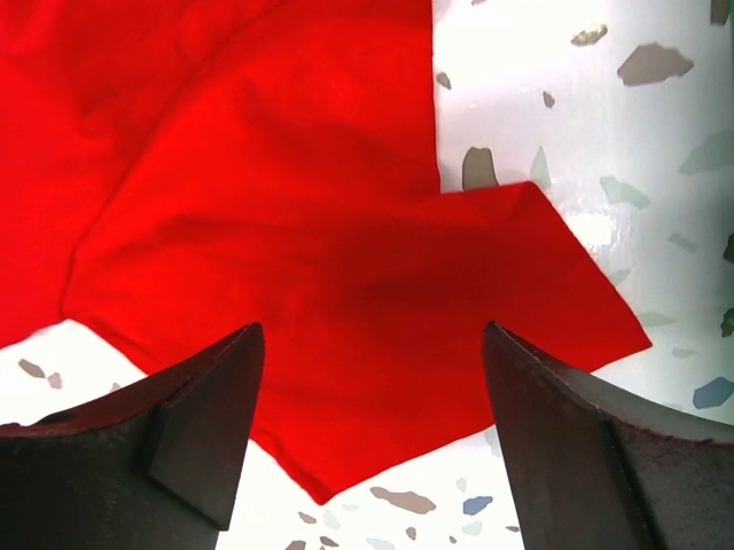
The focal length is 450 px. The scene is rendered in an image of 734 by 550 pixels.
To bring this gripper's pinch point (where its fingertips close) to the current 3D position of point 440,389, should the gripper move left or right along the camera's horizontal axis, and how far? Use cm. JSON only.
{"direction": "right", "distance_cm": 2.8}

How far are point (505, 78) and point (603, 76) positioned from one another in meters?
0.03

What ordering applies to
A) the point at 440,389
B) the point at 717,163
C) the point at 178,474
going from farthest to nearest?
the point at 440,389 → the point at 717,163 → the point at 178,474

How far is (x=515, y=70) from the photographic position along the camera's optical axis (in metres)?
0.14

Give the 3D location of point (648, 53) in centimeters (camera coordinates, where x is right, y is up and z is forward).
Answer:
(8.4, 7.1, 13.7)

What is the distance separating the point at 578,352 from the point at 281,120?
0.459 feet

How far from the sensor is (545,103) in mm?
146

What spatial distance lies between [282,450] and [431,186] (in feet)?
0.46

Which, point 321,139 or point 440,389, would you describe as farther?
point 440,389

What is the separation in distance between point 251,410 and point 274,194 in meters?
0.08

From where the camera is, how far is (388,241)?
0.17m

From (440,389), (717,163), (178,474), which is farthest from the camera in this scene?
(440,389)

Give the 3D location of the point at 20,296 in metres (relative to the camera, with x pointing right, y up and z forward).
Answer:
(-0.160, -0.006, 0.200)

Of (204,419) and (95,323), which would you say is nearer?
(204,419)

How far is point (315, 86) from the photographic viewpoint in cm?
15.3

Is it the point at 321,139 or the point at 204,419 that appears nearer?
the point at 204,419

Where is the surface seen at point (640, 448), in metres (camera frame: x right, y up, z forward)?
(0.036, -0.023, 0.061)

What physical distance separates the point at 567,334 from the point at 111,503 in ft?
0.51

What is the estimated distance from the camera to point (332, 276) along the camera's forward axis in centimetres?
17.7

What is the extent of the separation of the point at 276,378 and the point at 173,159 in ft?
0.32

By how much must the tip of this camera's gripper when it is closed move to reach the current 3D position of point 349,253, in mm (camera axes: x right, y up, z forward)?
(-9, 29, 24)

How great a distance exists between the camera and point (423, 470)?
20.5 cm

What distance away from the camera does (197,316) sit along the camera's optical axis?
0.19 metres

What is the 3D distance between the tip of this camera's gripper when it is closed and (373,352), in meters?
0.04

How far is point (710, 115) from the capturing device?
141 millimetres

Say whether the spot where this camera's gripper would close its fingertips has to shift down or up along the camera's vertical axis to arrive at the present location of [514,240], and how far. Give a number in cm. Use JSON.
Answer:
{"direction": "up", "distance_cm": 3.3}

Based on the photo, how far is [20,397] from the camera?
22.4cm
